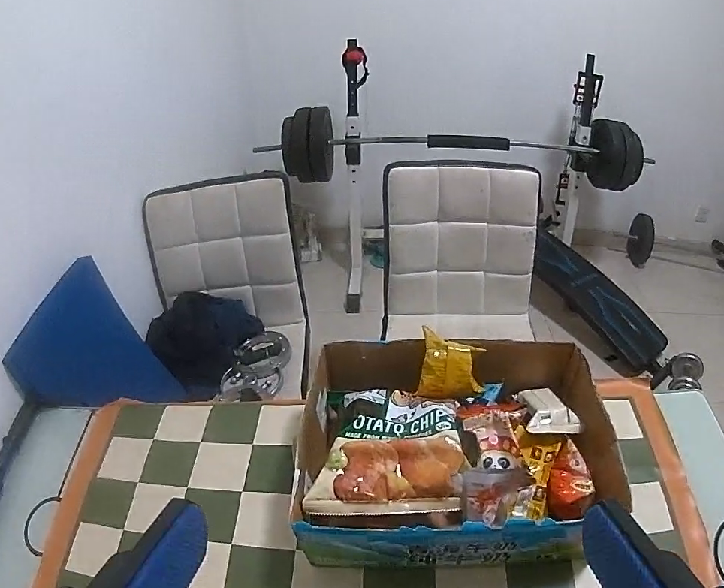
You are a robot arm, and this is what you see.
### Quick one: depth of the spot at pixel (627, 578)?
74 mm

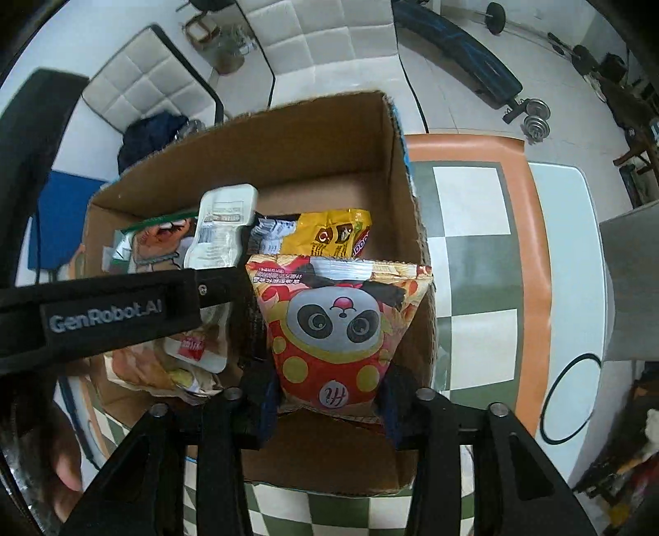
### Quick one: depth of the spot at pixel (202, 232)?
154 mm

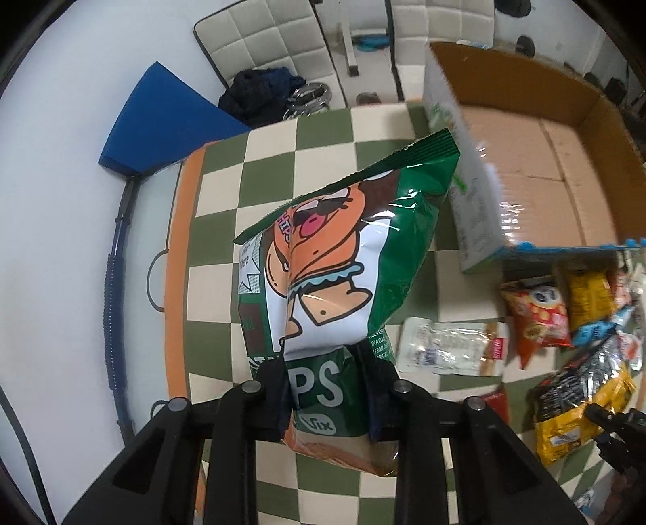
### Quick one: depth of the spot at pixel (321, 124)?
296 mm

